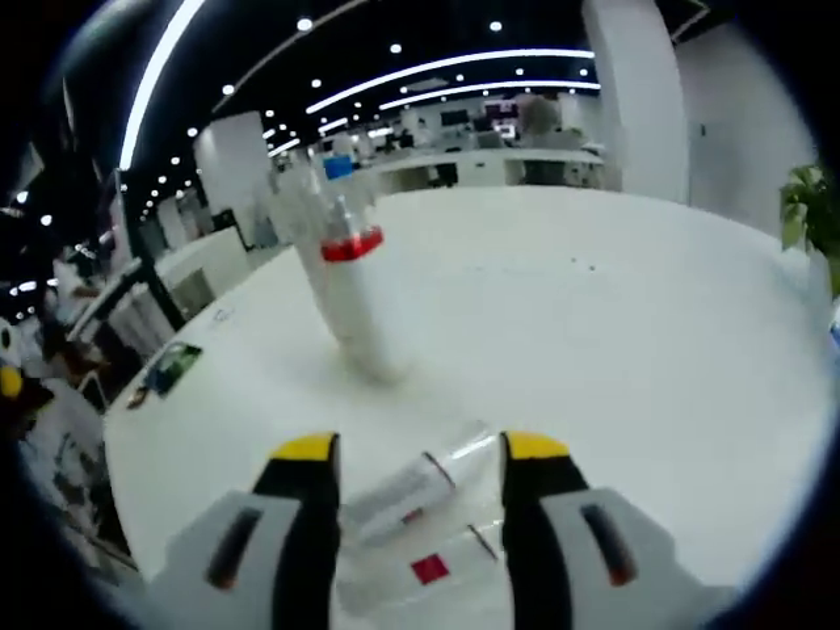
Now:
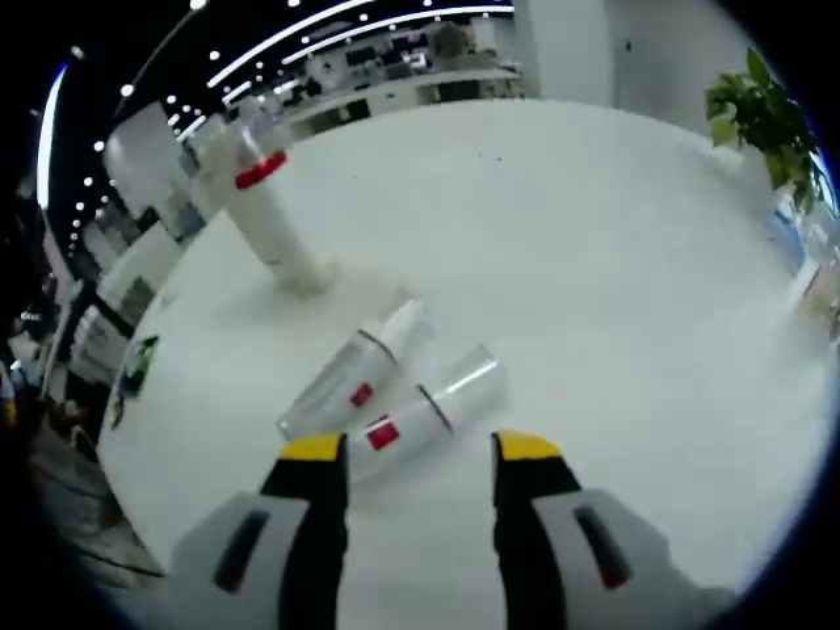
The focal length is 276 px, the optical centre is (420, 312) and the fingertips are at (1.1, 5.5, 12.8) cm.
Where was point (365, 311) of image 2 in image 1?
[432, 425]
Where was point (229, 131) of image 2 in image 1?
[323, 193]
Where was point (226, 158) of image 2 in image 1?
[316, 218]
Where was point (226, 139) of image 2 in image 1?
[318, 200]
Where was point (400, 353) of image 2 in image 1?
[459, 480]
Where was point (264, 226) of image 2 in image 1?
[345, 302]
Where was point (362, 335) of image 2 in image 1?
[426, 457]
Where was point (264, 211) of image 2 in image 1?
[348, 288]
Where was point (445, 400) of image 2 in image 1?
[493, 531]
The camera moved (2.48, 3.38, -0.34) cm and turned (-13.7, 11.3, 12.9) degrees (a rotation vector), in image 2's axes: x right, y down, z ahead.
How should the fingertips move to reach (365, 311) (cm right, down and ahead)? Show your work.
Same point in image 1: (432, 425)
Lens distortion: too large to triangulate
Estimated depth ≈ 21.4 cm
Right of the camera = (x − centre x) × depth / focal length = (365 − 420) × 21.4 / 276 = -4.3 cm
Down from the camera = (y − centre y) × depth / focal length = (311 − 312) × 21.4 / 276 = -0.1 cm
Offset = (right, down, depth) − fingertips = (-4.3, -0.1, 21.4) − (1.1, 5.5, 12.8) = (-5.4, -5.6, 8.6) cm
Between the fingers? no
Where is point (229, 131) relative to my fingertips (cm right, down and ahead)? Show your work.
Same point in image 1: (323, 193)
Lens distortion: too large to triangulate
Estimated depth ≈ 13.6 cm
Right of the camera ≈ -14.6 cm
Down from the camera ≈ -13.8 cm
Offset = (right, down, depth) − fingertips = (-14.6, -13.8, 13.6) − (1.1, 5.5, 12.8) = (-15.7, -19.3, 0.8) cm
Between the fingers? no
